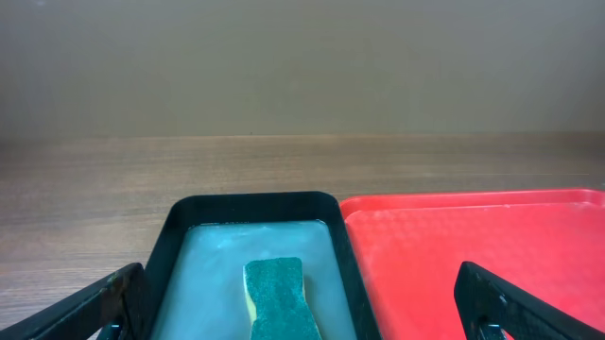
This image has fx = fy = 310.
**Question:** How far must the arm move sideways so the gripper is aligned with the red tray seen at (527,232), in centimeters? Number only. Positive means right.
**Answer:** 27.5

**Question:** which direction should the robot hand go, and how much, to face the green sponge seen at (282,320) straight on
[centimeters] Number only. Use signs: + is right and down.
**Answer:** (-1.5, 13.6)

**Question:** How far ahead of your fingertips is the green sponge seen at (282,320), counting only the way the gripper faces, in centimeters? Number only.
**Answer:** 9.1

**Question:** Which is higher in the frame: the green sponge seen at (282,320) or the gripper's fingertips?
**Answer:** the gripper's fingertips

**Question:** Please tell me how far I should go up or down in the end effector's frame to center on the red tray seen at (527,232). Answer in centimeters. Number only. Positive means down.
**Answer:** 15.9

